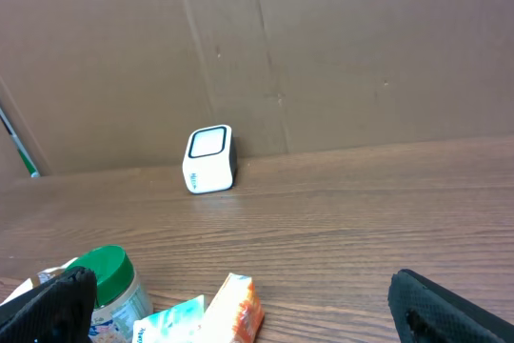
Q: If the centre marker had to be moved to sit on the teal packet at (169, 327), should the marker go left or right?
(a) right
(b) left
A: (b) left
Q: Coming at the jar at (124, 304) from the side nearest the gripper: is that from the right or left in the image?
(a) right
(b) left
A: (a) right
